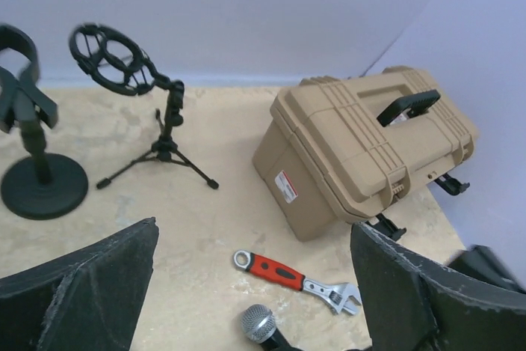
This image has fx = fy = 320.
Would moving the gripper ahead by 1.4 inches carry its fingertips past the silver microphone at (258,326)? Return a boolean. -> false
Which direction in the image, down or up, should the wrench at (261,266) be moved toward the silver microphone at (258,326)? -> down
